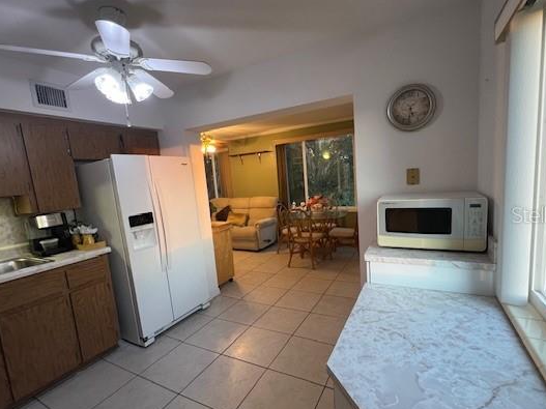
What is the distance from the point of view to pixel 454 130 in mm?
1841

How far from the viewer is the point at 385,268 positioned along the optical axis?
153 cm

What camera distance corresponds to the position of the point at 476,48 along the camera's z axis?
1.73 meters

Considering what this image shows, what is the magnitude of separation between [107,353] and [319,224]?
3049 mm

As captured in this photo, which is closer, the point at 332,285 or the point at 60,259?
the point at 60,259

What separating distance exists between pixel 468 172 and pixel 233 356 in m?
2.20

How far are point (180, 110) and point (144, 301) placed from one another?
6.45 feet

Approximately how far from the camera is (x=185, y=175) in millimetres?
2786

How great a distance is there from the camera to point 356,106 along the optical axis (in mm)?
2127

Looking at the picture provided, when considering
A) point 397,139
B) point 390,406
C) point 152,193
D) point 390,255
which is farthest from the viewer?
point 152,193

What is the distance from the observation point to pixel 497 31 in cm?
121

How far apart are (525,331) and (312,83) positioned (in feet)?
6.73

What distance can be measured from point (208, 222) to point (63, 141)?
151 cm

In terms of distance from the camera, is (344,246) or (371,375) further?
(344,246)

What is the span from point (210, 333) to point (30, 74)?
8.40 ft

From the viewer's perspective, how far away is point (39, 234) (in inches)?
93.0

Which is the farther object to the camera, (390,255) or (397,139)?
(397,139)

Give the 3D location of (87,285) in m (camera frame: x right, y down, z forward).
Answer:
(-1.47, 0.65, 2.14)

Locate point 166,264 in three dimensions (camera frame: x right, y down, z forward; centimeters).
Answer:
(-100, 57, 253)

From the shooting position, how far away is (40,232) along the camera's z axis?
2.37 metres

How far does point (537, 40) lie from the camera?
103 centimetres

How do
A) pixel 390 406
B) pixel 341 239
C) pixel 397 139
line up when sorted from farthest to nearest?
1. pixel 341 239
2. pixel 397 139
3. pixel 390 406

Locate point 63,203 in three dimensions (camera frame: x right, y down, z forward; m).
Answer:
(-1.75, 0.00, 2.29)
